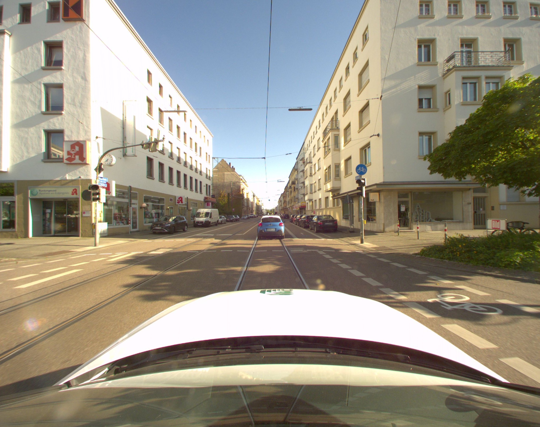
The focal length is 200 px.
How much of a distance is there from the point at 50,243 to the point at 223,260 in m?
12.1

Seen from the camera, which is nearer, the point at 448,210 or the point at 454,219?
the point at 454,219

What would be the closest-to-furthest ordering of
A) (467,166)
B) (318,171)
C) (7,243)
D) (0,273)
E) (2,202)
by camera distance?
(0,273)
(467,166)
(7,243)
(2,202)
(318,171)

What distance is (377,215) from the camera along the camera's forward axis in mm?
14668

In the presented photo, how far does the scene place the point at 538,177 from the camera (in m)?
5.99

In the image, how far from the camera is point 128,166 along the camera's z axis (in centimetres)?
1744

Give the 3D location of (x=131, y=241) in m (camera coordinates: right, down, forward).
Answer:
(-8.98, 1.85, 12.76)

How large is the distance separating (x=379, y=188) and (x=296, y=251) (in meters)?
9.04

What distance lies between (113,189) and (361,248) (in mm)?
16403

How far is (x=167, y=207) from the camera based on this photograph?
2358 cm

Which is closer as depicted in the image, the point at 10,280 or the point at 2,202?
the point at 10,280

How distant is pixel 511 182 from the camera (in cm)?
670

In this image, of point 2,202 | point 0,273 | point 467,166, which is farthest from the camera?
point 2,202

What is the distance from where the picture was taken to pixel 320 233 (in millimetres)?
16249

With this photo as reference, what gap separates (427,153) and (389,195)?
5.37m

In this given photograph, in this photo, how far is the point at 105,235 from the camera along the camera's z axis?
1439 centimetres

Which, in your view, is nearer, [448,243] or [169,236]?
[448,243]

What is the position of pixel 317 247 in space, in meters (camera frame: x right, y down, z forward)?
(1.97, 1.56, 9.13)

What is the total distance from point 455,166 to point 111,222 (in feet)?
69.9

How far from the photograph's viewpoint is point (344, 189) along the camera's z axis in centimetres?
2137

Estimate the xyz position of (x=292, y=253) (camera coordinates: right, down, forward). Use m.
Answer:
(0.74, 1.59, 7.88)

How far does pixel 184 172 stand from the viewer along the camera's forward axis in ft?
93.6

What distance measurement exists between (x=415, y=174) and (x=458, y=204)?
12.7 ft
